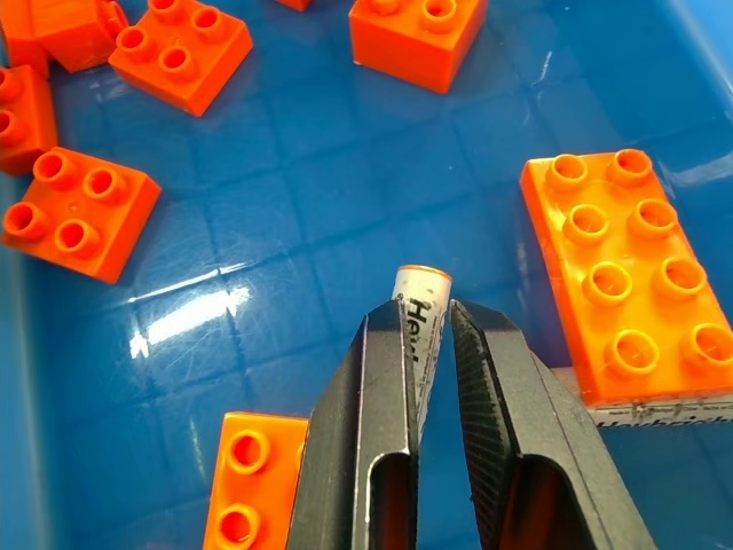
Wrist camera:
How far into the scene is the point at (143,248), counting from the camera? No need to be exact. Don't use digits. Thirteen centimetres.
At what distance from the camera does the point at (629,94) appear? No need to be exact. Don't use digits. Fourteen centimetres.
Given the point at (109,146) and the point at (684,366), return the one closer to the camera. The point at (684,366).
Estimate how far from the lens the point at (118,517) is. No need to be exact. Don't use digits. Eleven centimetres.
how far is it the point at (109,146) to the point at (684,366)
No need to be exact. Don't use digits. Sixteen centimetres.
